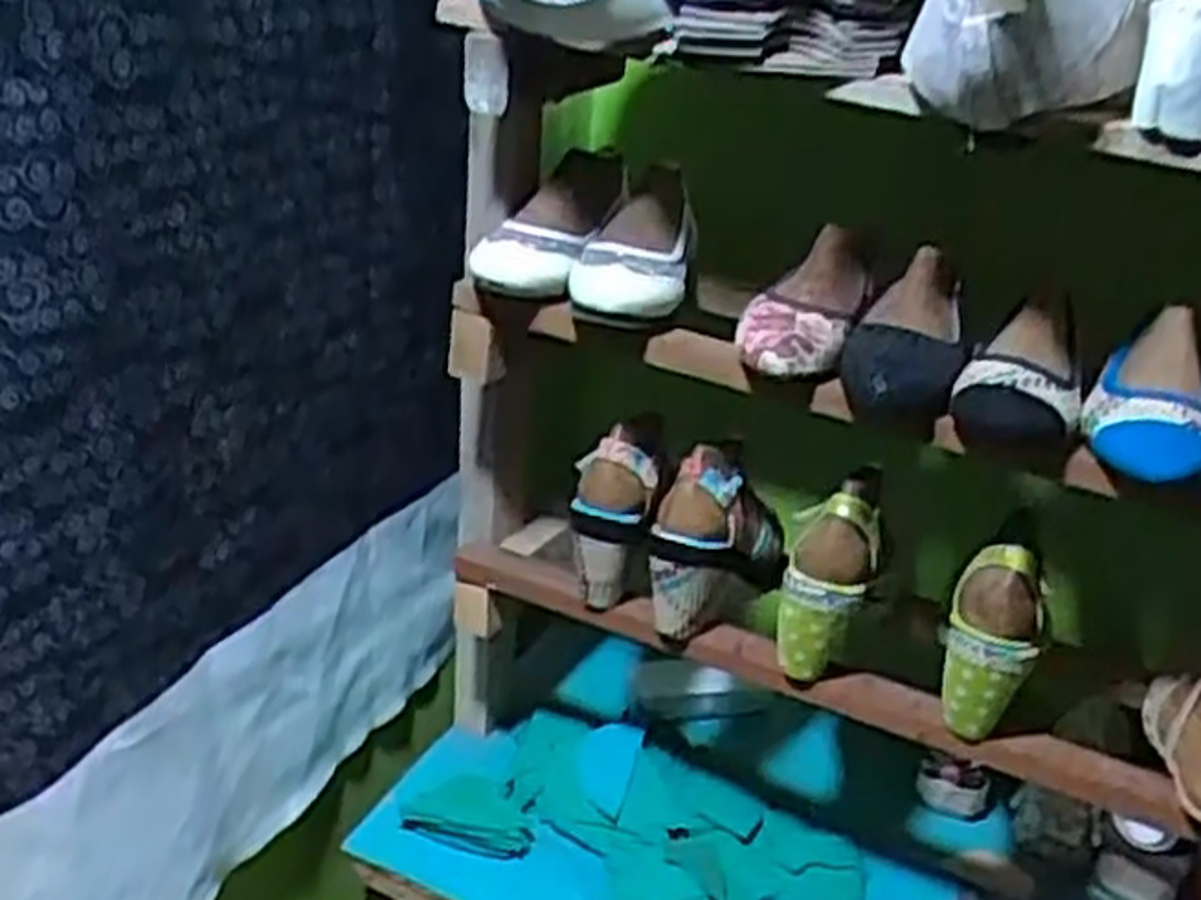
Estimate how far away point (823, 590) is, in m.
0.937
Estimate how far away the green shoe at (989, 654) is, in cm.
92.9
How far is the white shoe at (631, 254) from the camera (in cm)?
97.6
